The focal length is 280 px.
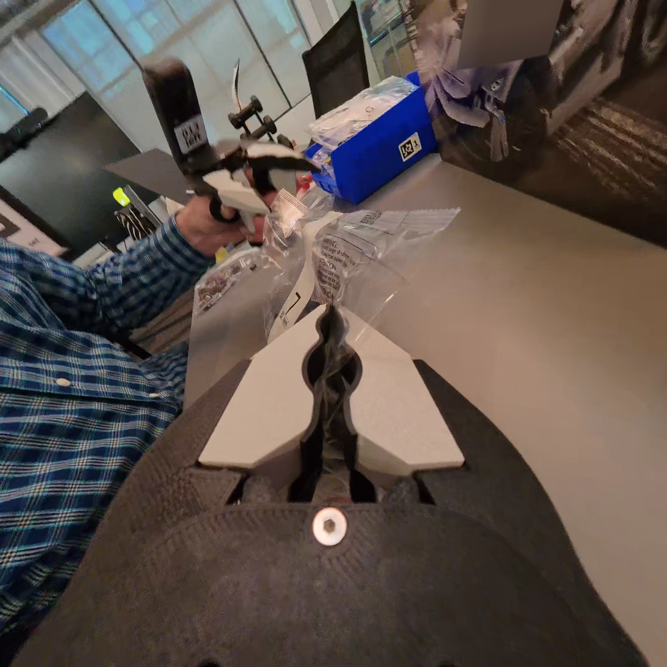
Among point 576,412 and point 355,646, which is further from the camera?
point 576,412

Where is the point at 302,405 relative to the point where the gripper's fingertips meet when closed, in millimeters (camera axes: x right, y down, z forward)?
(-9, 35, -75)

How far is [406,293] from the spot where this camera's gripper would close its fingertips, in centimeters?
17.1

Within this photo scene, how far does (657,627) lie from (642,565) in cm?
1.9

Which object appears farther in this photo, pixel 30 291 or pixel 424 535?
pixel 30 291

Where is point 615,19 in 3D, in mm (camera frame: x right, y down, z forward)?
(156, -174, 155)

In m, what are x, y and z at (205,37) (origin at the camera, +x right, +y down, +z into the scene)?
(-1.726, -3.988, 3.773)

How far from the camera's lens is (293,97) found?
4.417 meters

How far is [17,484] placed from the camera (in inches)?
8.05

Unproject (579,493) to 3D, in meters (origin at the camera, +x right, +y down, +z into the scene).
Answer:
(0.122, 0.079, 0.138)

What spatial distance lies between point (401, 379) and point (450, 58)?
0.410m

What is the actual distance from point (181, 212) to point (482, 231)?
1.252 feet

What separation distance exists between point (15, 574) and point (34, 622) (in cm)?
6.5

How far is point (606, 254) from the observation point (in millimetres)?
213

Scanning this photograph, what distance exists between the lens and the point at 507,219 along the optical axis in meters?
0.296

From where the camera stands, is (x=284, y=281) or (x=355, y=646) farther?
(x=284, y=281)

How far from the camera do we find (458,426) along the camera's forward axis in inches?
2.85

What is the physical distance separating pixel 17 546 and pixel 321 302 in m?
0.264

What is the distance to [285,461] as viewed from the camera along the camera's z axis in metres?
0.067

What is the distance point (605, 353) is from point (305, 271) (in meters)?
0.189

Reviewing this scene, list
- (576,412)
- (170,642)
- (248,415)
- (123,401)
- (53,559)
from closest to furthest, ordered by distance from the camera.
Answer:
(170,642)
(248,415)
(576,412)
(53,559)
(123,401)

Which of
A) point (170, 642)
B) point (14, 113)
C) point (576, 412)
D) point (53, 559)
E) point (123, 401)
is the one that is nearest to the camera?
point (170, 642)

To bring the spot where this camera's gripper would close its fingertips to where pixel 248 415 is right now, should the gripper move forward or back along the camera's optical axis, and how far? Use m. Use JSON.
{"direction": "back", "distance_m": 0.078}

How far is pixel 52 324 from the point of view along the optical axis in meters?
0.324

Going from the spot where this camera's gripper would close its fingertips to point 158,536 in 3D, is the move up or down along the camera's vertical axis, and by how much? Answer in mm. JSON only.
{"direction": "down", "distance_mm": 52}

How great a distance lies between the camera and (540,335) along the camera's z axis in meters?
0.199

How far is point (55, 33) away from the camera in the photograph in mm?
3299
